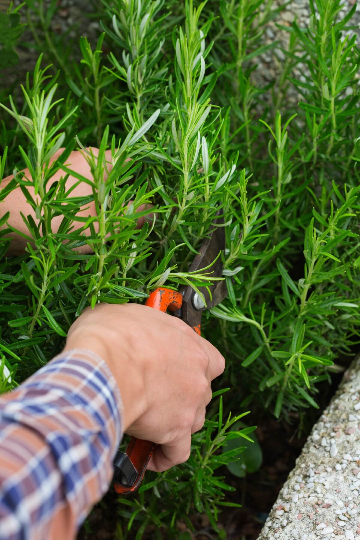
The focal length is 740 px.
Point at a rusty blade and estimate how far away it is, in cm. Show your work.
Pixel: (215, 271)
Endpoints: (193, 326), (220, 210)
Apparent span = √((220 − 193)² + (326 − 210)²) = 119 px
True span ≈ 8.2 cm
Depth = focal length × true span ÷ apparent span = 740 × 8.2 ÷ 119 = 51.0 cm
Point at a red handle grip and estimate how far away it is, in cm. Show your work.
Pixel: (139, 445)
Endpoints: (130, 492), (166, 288)
Apparent span = √((166 − 130)² + (492 − 288)²) = 207 px
True span ≈ 13.1 cm
Depth = focal length × true span ÷ apparent span = 740 × 13.1 ÷ 207 = 46.8 cm
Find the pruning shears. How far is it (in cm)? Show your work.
Pixel: (191, 317)
Endpoints: (120, 492), (222, 217)
Apparent span = √((222 − 120)² + (492 − 217)²) = 293 px
True span ≈ 19.2 cm
Depth = focal length × true span ÷ apparent span = 740 × 19.2 ÷ 293 = 48.5 cm
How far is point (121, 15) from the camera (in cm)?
55.8
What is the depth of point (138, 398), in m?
0.408
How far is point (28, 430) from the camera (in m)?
0.342
